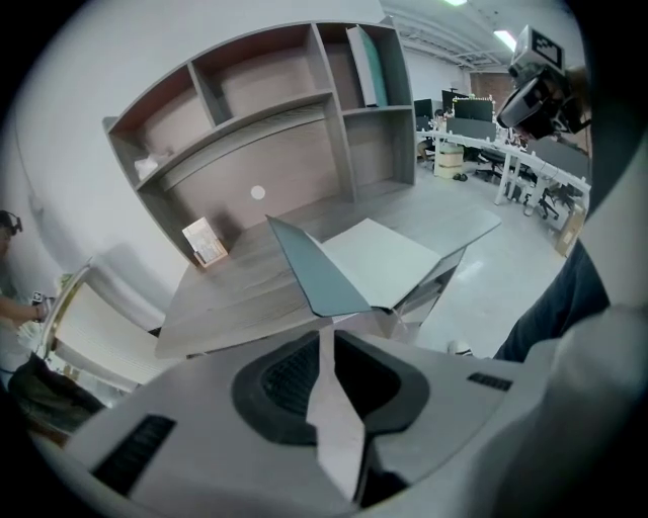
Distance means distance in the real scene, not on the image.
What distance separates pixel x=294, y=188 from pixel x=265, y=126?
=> 231 mm.
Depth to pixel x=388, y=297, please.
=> 227 mm.
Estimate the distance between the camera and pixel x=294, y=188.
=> 532 mm.
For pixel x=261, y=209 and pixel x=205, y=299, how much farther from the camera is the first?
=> 210 mm.
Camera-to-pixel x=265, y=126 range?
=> 365 mm.
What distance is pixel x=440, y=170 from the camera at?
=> 2043 mm.
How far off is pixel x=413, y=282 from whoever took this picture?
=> 231 mm.
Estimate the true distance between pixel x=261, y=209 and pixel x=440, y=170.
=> 3005 mm.
